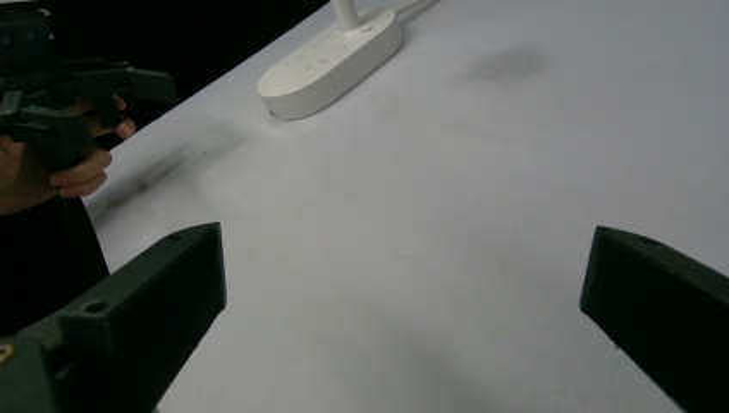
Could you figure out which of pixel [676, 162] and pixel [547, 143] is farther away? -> pixel [547, 143]
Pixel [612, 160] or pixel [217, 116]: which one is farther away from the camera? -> pixel [217, 116]
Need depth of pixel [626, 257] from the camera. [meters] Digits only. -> 0.076
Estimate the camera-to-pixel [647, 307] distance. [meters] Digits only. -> 0.073
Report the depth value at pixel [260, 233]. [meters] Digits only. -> 0.277
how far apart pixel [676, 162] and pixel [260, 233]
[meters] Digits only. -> 0.255
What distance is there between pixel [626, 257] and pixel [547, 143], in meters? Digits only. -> 0.173
